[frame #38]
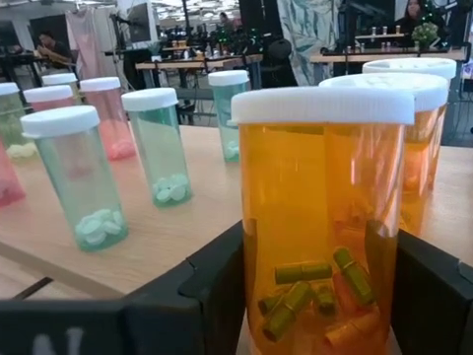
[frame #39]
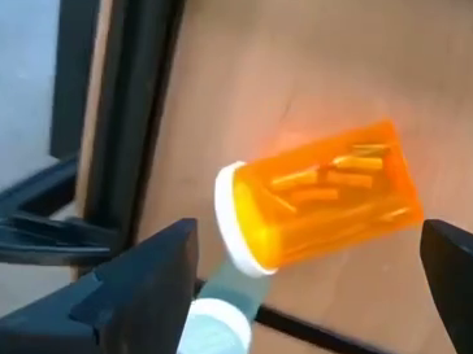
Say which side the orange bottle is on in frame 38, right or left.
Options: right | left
right
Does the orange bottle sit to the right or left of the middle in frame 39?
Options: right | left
right
